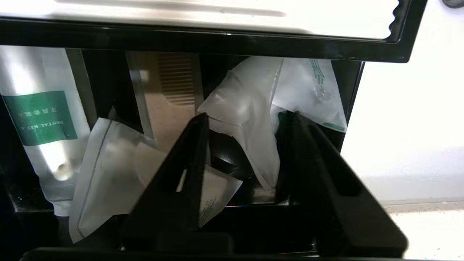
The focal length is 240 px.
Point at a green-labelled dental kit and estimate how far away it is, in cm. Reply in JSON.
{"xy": [44, 119], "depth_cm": 12.6}
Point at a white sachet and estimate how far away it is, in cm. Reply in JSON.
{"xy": [242, 123], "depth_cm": 13.7}
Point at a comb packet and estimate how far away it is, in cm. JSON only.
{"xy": [170, 94], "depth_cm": 13.5}
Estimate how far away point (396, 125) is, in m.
0.204
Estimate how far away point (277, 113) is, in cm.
14.0
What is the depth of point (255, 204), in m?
0.179
